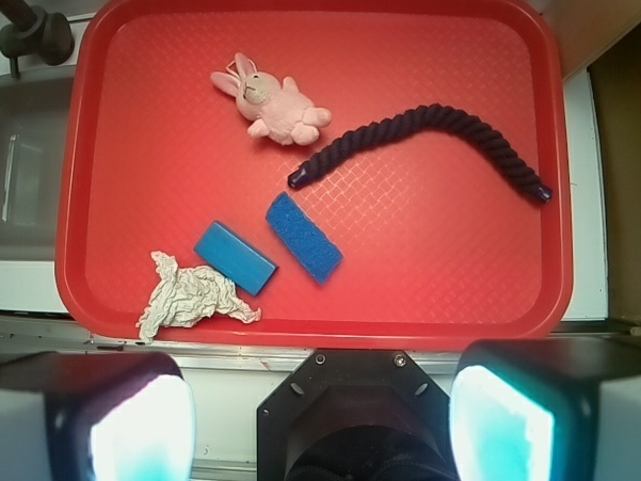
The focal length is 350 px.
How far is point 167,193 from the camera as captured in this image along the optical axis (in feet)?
0.953

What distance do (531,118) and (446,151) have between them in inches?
3.22

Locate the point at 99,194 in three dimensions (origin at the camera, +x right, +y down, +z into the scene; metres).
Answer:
(-0.190, -0.040, 0.290)

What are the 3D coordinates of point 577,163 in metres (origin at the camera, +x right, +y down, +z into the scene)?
(0.219, -0.066, 0.292)

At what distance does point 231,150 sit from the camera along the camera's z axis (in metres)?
0.294

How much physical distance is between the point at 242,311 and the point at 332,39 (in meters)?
0.241

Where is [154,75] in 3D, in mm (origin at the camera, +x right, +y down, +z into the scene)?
(-147, -146, 300)

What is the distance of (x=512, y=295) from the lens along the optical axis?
281 millimetres

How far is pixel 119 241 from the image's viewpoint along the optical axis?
0.941ft

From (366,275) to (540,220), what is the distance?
0.494 feet

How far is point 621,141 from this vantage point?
27.3 cm

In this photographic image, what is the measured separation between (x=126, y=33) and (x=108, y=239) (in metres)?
0.189

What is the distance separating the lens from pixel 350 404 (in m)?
0.216

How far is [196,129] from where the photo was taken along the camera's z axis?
29.5cm

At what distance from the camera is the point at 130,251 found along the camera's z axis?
11.27 inches

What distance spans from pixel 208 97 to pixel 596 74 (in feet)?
1.126

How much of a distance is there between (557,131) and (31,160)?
18.01 inches

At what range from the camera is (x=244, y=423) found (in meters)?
0.273
